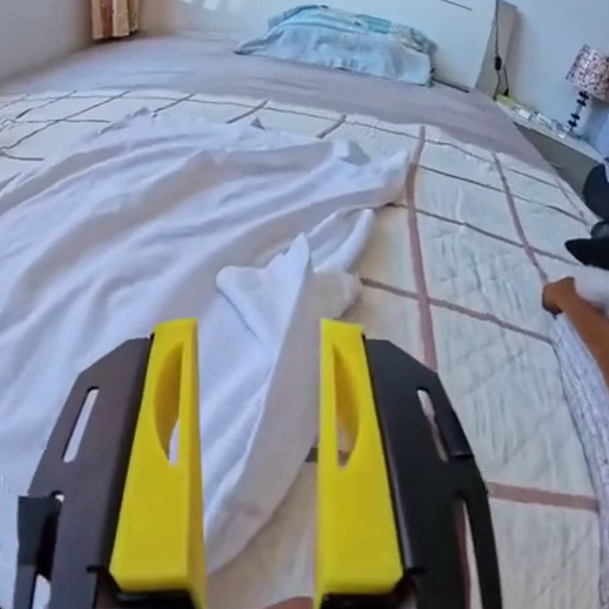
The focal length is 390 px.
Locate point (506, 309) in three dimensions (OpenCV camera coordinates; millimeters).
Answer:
(228, 0, 408)

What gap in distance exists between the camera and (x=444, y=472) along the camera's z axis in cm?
7.3

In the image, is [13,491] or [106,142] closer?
[13,491]

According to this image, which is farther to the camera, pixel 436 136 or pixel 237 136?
pixel 436 136

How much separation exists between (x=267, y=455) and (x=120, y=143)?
0.60 meters

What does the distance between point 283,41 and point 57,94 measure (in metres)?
0.97

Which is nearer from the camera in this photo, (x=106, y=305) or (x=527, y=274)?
(x=106, y=305)

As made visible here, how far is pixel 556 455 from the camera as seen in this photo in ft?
0.89

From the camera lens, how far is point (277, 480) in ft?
0.75

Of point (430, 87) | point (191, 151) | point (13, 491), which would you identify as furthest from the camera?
point (430, 87)

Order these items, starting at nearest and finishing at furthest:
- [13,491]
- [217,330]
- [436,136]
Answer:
[13,491] → [217,330] → [436,136]

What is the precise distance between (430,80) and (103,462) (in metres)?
1.77

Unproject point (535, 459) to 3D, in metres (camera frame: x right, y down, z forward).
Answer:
(0.191, 0.117, 0.266)

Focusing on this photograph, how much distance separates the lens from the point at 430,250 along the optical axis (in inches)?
18.33

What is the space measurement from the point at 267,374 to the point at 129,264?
0.620 ft

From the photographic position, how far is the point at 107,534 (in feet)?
0.18

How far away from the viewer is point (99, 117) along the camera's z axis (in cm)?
72.0

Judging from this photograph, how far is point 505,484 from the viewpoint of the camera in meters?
0.25

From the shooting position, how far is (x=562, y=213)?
2.197ft

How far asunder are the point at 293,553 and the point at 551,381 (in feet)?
0.99

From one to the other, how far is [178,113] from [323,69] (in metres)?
0.85

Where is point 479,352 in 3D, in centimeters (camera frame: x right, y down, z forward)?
(16.7, 4.1, 34.9)

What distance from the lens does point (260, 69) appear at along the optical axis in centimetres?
121.6
